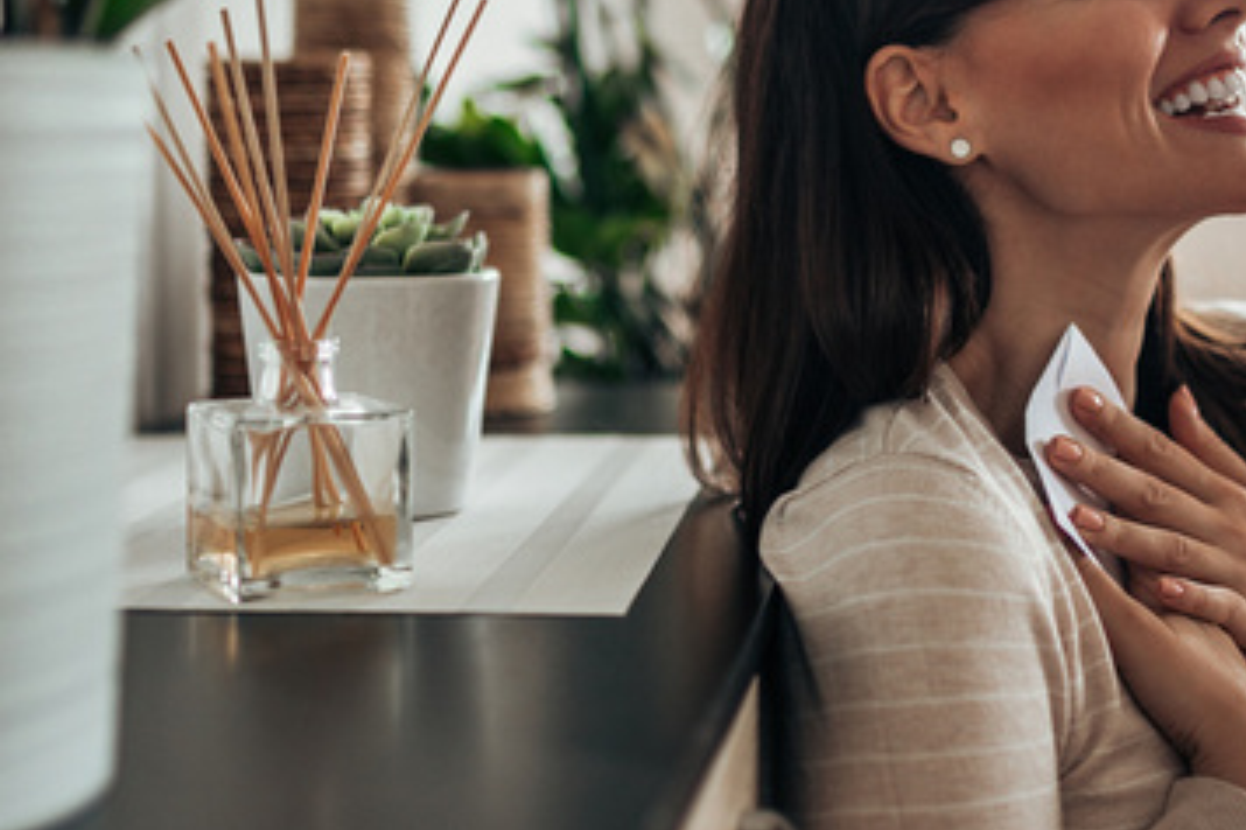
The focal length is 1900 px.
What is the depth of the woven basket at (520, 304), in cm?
151.5
